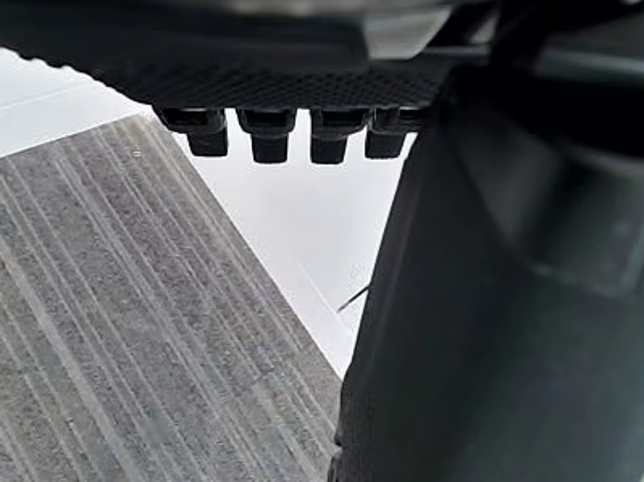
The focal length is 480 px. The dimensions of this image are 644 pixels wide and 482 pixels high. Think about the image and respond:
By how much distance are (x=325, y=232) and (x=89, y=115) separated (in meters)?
0.390

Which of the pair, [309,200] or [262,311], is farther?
[262,311]

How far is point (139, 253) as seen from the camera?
2.084 feet

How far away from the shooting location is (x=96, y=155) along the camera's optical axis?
26.27 inches

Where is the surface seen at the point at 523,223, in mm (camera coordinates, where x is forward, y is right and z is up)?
(41, 16, 2)

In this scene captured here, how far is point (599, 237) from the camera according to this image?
3.8 cm

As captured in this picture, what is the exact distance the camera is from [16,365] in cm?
53.1

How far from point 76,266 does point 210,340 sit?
19.6cm

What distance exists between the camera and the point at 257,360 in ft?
2.092

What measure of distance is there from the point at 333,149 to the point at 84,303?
21.85 inches

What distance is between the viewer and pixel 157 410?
0.569m

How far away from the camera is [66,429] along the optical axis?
52.6cm

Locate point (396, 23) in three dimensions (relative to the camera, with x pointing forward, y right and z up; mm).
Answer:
(53, 8, 24)

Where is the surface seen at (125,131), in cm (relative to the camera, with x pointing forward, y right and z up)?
(70.1, -29.6, 16.6)

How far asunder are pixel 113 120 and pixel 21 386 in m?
0.390

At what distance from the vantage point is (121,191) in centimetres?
66.1

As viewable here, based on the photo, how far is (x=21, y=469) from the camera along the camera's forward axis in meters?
0.496

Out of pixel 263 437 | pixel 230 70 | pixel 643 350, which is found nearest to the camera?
pixel 643 350

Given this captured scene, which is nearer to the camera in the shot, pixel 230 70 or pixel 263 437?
pixel 230 70

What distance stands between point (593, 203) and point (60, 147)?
73.8cm

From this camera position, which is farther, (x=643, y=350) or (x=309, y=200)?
(x=309, y=200)

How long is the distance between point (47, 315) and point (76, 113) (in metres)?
0.276

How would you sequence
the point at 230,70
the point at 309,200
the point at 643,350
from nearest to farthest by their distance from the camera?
the point at 643,350
the point at 230,70
the point at 309,200
